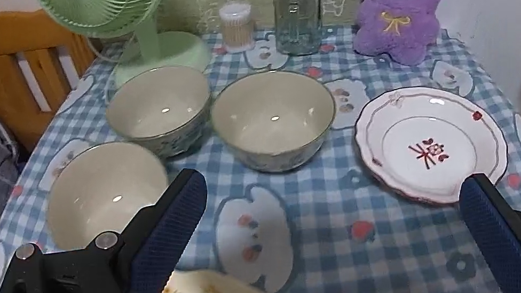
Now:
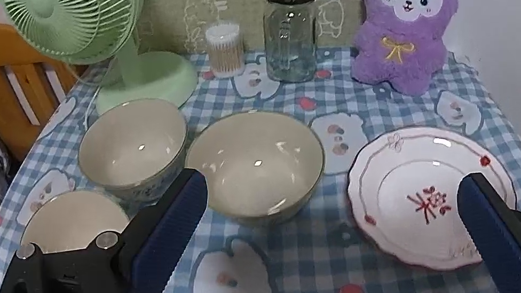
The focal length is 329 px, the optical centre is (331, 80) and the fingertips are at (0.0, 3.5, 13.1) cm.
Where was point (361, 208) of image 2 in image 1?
[368, 152]
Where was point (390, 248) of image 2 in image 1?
[396, 185]
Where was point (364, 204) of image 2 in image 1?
[371, 149]
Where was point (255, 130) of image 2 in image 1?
[272, 87]
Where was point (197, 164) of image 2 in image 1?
[221, 116]
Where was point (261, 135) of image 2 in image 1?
[278, 91]
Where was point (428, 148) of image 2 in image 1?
[425, 106]
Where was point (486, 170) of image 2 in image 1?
[478, 125]
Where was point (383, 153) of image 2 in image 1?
[385, 108]
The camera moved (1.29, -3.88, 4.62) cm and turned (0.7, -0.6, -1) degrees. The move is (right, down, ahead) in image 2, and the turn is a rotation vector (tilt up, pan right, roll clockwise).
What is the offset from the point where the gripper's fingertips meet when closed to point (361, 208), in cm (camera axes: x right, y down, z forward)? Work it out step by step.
Match in image 1: (368, 152)
Lens distortion: too large to triangulate
Depth ≈ 28.6 cm
Right of the camera ≈ 2.8 cm
Down from the camera ≈ 11.7 cm
From the fingertips = (right, down, depth) − fingertips = (2.8, 11.7, 28.6) − (0.0, 3.5, 13.1) = (2.8, 8.2, 15.5) cm
Would closing now pinch that exact spot? no
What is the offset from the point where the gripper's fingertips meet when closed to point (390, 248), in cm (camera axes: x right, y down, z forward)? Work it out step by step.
Match in image 1: (396, 185)
Lens distortion: too large to triangulate
Depth ≈ 25.0 cm
Right of the camera ≈ 5.0 cm
Down from the camera ≈ 14.3 cm
From the fingertips = (right, down, depth) − fingertips = (5.0, 14.3, 25.0) − (0.0, 3.5, 13.1) = (5.0, 10.8, 11.9) cm
Would closing now pinch that exact spot? no
